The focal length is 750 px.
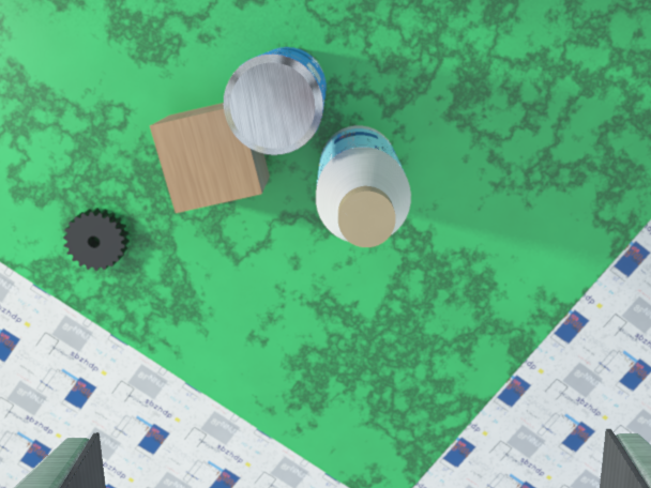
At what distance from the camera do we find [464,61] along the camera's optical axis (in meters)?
0.521

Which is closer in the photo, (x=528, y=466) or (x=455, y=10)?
(x=455, y=10)

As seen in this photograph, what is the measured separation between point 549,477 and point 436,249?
1.277 metres

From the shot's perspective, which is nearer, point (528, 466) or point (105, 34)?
point (105, 34)

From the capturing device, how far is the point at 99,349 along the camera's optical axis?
1.581 meters

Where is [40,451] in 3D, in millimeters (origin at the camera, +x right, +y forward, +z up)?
(-618, 1650, -449)

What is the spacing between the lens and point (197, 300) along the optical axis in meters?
0.574

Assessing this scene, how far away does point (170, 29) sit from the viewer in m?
0.518

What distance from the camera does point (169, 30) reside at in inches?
20.42

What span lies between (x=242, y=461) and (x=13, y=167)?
122.7cm

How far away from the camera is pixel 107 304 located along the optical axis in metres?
0.576

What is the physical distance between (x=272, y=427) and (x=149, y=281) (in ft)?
0.499

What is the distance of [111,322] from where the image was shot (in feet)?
1.902

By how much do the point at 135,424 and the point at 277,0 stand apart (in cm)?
130.2

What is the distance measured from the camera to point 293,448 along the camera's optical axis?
60.8 centimetres

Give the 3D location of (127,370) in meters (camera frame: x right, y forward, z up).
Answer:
(-0.414, 1.594, -0.266)

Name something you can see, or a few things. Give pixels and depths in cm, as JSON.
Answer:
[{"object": "block", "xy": [206, 159], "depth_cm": 48.4}, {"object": "gear", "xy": [87, 243], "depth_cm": 54.7}, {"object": "bottle", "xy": [361, 187], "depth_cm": 39.3}, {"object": "can", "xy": [275, 101], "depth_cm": 39.8}]

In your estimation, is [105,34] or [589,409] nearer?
[105,34]
